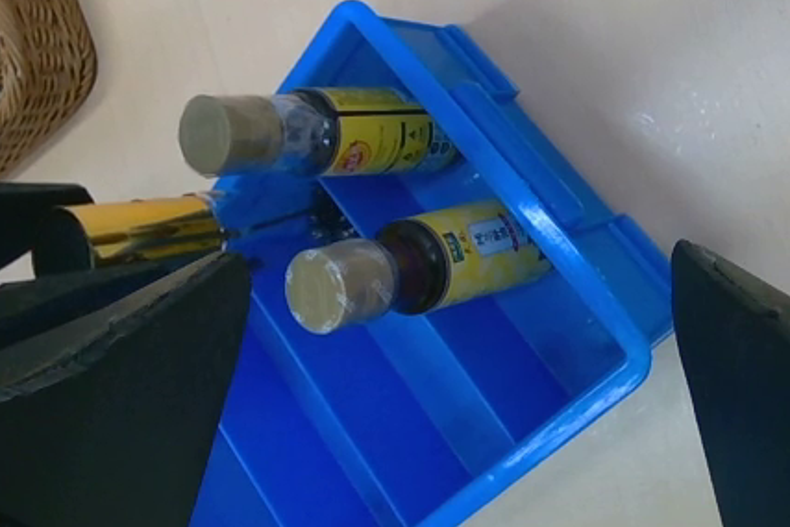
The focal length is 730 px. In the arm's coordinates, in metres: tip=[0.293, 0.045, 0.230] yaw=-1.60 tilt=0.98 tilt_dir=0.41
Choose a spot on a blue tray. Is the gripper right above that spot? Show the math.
Blue tray: at (365, 437)
Going straight down, the gripper lands at: (716, 201)
Error right in the image ≈ -0.167 m
Error up in the image ≈ -0.122 m
Image right, in the arm's axes = (cos(yaw), sin(yaw)) = (cos(-1.60), sin(-1.60)) = (-0.029, -1.000)
Image up, in the arm's axes = (-sin(yaw), cos(yaw)) = (1.000, -0.029)
Move = error right · image right + error up · image up = -0.167 · (-0.029, -1.000) + (-0.122) · (1.000, -0.029) = (-0.117, 0.171) m
Goal = tip + move = (0.293, 0.045) + (-0.117, 0.171) = (0.176, 0.216) m
Length of the move = √((-0.117)² + 0.171²) = 0.207 m
Lined up (within 0.02 m)? 0.207 ≥ 0.02, so no
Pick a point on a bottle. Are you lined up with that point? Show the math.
Bottle: at (439, 257)
Going straight down, the gripper lands at: (716, 201)
Error right in the image ≈ -0.075 m
Error up in the image ≈ -0.016 m
Image right, in the arm's axes = (cos(yaw), sin(yaw)) = (cos(-1.60), sin(-1.60)) = (-0.029, -1.000)
Image up, in the arm's axes = (-sin(yaw), cos(yaw)) = (1.000, -0.029)
Move = error right · image right + error up · image up = -0.075 · (-0.029, -1.000) + (-0.016) · (1.000, -0.029) = (-0.014, 0.075) m
Goal = tip + move = (0.293, 0.045) + (-0.014, 0.075) = (0.279, 0.120) m
Length of the move = √((-0.014)² + 0.075²) = 0.076 m
Lined up (within 0.02 m)? 0.076 ≥ 0.02, so no
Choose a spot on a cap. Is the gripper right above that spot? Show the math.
Cap: at (341, 283)
Going straight down, the gripper lands at: (716, 201)
Error right in the image ≈ -0.076 m
Error up in the image ≈ -0.018 m
Image right, in the arm's axes = (cos(yaw), sin(yaw)) = (cos(-1.60), sin(-1.60)) = (-0.029, -1.000)
Image up, in the arm's axes = (-sin(yaw), cos(yaw)) = (1.000, -0.029)
Move = error right · image right + error up · image up = -0.076 · (-0.029, -1.000) + (-0.018) · (1.000, -0.029) = (-0.016, 0.077) m
Goal = tip + move = (0.293, 0.045) + (-0.016, 0.077) = (0.277, 0.122) m
Length of the move = √((-0.016)² + 0.077²) = 0.079 m
Lined up (within 0.02 m)? 0.079 ≥ 0.02, so no
